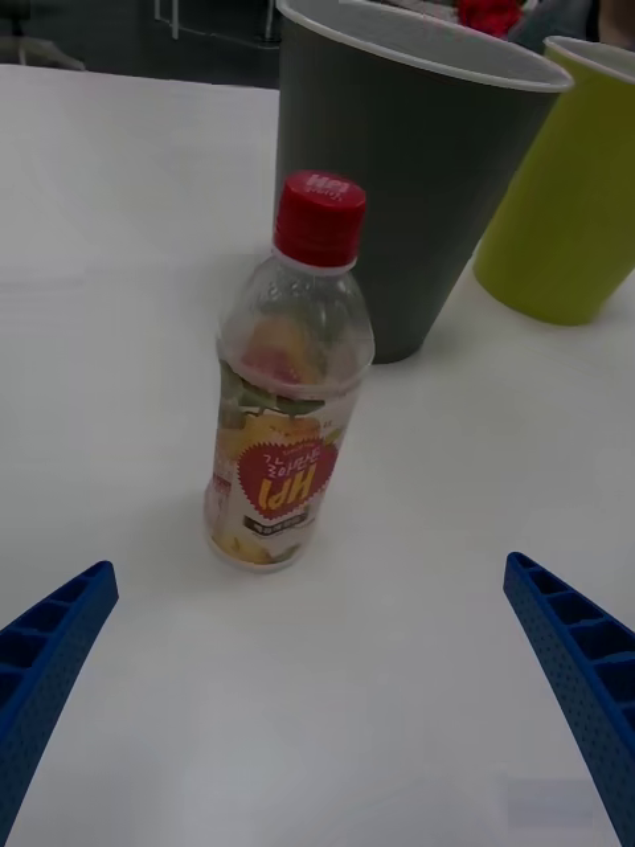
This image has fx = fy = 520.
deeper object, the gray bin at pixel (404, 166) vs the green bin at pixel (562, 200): The green bin.
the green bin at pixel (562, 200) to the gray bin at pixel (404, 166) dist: 251 millimetres.
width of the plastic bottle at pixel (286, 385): 64 millimetres.
